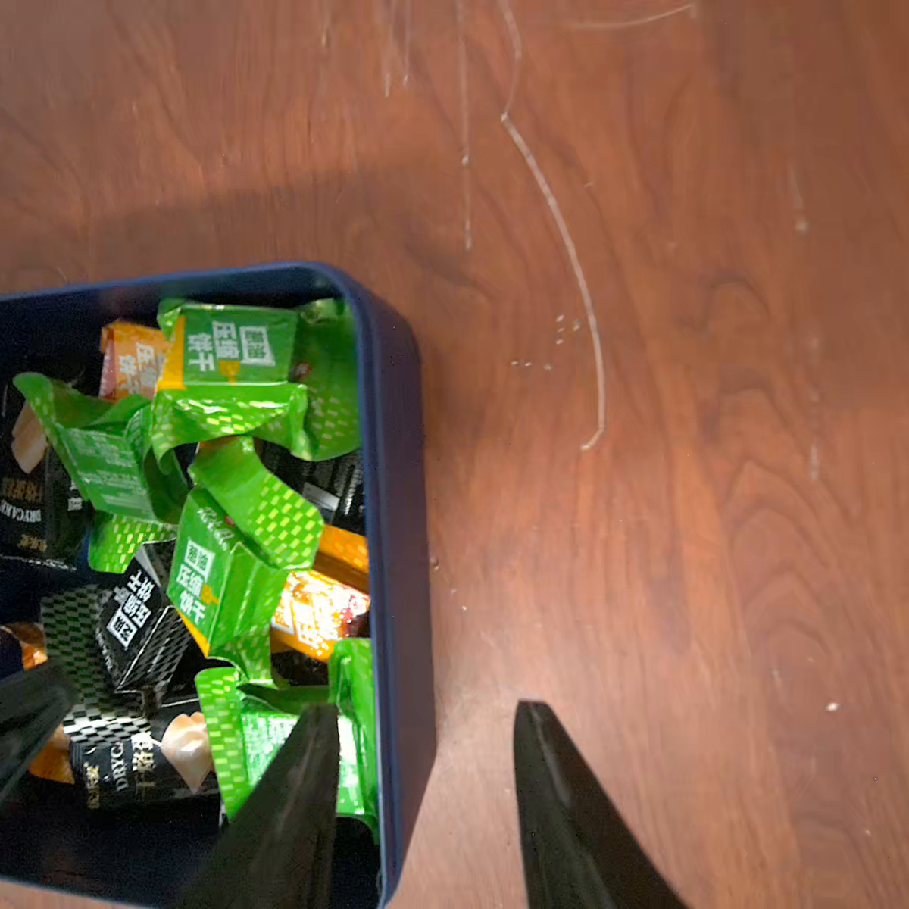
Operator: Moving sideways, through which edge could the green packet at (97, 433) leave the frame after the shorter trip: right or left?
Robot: left
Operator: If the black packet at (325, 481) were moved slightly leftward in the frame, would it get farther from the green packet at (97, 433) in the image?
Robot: no
